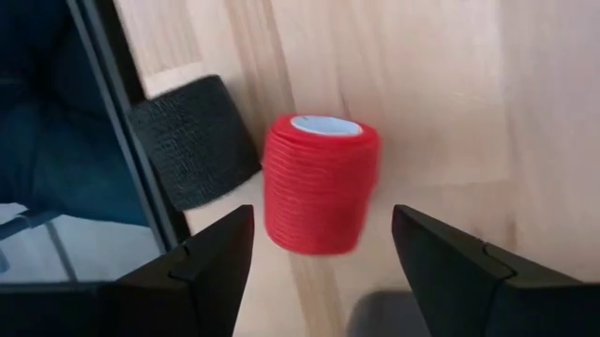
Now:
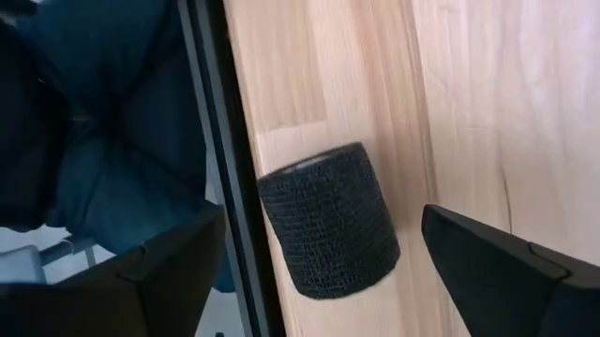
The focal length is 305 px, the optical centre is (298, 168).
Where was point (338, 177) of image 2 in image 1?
[187, 103]
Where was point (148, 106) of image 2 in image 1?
[81, 66]
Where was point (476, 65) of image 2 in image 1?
[314, 0]
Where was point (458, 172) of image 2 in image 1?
[310, 98]
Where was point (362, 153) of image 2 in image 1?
[217, 83]
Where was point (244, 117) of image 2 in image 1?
[133, 62]
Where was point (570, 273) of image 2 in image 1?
on the gripper
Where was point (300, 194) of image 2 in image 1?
[151, 119]
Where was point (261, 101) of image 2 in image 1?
[144, 45]
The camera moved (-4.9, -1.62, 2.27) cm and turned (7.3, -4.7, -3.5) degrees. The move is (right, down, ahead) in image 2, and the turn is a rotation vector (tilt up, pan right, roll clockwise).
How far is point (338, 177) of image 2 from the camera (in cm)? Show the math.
Same point in image 1: (187, 103)
Lens distortion: small
With the camera's turn undone = (187, 103) rotated by (-7.3, 4.7, 3.5) degrees = (219, 138)
Shift in x = 219 − 338 = -119 px
Pixels from centre = 219 − 298 = -79 px
Depth = (focal length × move right − pixels from centre × move ahead) / shift = (305 × (-4.9) − (-79) × 2.27) / (-119) = (-1494.5 − (-179.33)) / (-119) = -1315.17 / (-119) = 11.1 cm
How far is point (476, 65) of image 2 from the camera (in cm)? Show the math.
Same point in image 1: (314, 0)
Lens distortion: small
With the camera's turn undone = (314, 0) rotated by (-7.3, 4.7, 3.5) degrees = (346, 48)
Shift in x = 346 − 476 = -130 px
Pixels from centre = 346 − 298 = 48 px
Depth = (focal length × move right − pixels from centre × move ahead) / shift = (305 × (-4.9) − 48 × 2.27) / (-130) = (-1494.5 − 108.96) / (-130) = -1603.46 / (-130) = 12.3 cm
